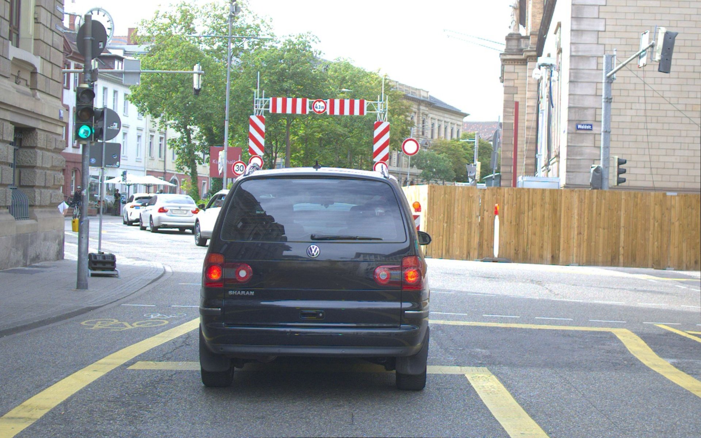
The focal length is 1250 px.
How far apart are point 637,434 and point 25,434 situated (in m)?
3.99

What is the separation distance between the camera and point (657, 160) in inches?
1489

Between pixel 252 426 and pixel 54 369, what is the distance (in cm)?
298

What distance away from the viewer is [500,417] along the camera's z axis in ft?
28.8

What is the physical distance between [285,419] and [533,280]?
17.5m

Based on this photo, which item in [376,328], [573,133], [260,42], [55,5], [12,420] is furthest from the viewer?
[260,42]

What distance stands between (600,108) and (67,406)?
30.9 m

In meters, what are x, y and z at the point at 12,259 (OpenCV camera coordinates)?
(-5.96, 0.79, 22.19)

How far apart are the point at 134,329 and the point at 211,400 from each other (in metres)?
5.13

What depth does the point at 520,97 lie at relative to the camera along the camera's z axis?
6819 centimetres

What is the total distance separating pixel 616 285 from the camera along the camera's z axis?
25094 millimetres

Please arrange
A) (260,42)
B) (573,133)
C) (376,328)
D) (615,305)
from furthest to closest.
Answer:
1. (260,42)
2. (573,133)
3. (615,305)
4. (376,328)

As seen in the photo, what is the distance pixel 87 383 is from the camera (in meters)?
9.97

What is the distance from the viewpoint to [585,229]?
32.9 meters

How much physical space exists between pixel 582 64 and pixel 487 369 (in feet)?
91.5

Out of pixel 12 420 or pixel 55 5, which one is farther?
pixel 55 5

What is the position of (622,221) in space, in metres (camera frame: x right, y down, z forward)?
(7.19, 0.18, 32.80)

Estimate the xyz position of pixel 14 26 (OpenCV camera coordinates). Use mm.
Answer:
(-6008, -3370, 22499)

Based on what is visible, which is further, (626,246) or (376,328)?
(626,246)

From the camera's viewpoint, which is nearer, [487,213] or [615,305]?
[615,305]

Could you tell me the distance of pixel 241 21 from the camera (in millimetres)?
71339

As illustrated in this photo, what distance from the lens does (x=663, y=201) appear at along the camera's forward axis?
32.8 meters

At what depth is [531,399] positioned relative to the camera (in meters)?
9.59
